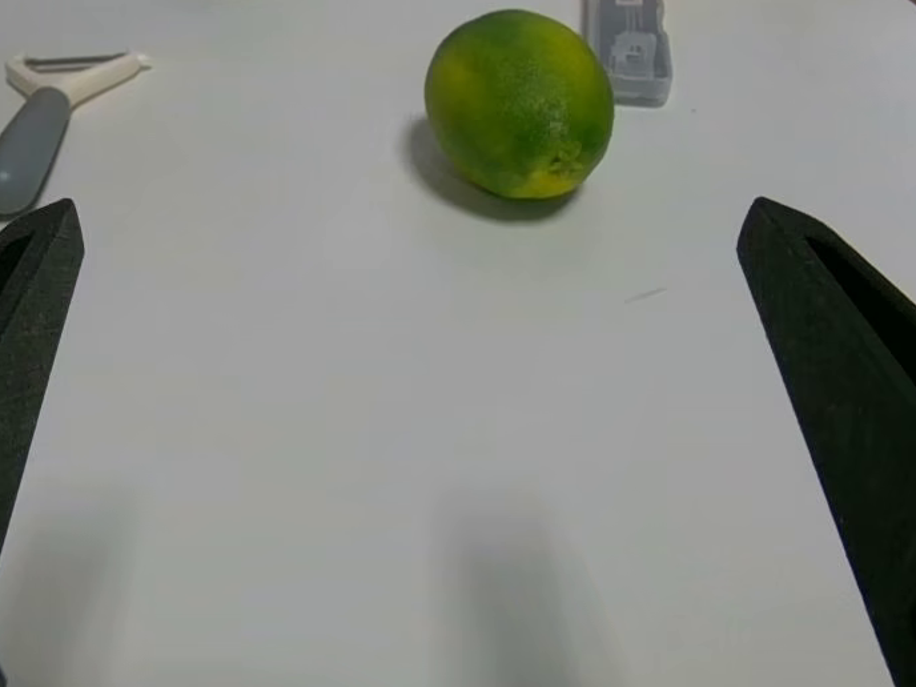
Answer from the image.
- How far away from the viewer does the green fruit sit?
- 29.6 centimeters
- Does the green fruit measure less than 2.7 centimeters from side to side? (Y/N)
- N
